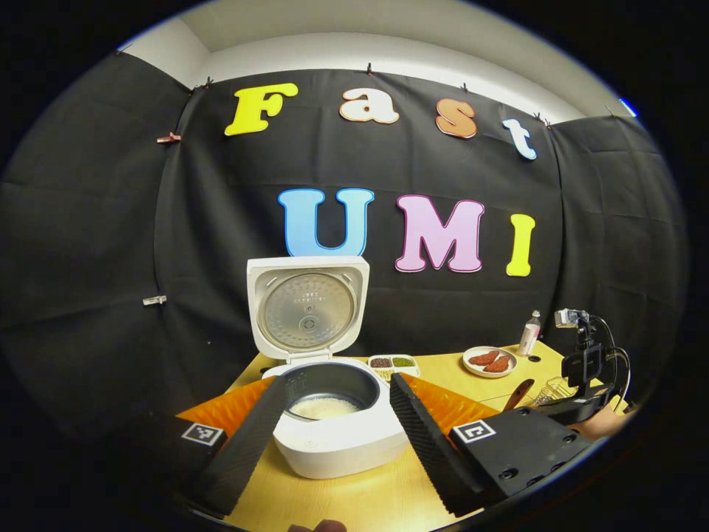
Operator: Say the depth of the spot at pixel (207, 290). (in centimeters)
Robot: 77.5
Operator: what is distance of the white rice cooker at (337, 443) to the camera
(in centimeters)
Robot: 21.2
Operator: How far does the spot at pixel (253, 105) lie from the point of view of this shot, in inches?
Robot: 27.3
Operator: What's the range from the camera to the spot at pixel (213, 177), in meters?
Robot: 0.724
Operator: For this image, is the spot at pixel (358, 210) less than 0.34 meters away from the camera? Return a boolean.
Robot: false
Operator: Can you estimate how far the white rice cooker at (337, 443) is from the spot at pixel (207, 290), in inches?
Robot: 31.4
